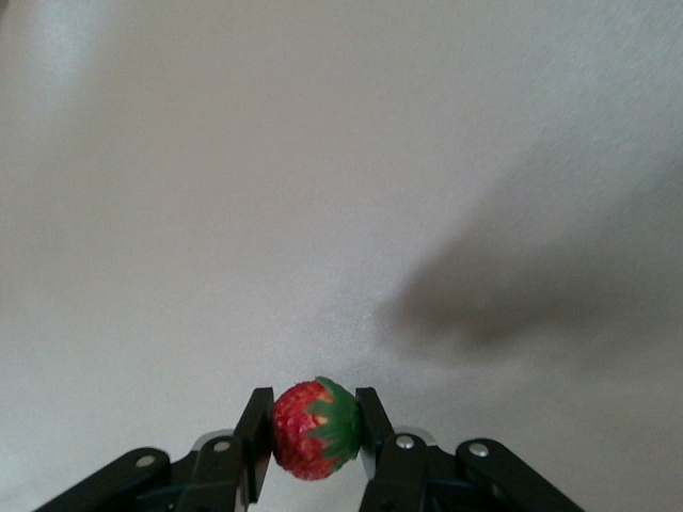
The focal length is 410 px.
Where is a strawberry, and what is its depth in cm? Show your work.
Position in the image: (315, 429)
Endpoints: (313, 380), (322, 478)
Size in the image = √((322 - 313)² + (478 - 380)²) = 98 px
Real size ≈ 3.1 cm
Distance = focal length · real size / size in the image = 410 · 3.1 / 98 = 13.0 cm
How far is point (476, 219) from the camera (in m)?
0.172
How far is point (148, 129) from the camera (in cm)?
24.3
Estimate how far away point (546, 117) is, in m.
0.155
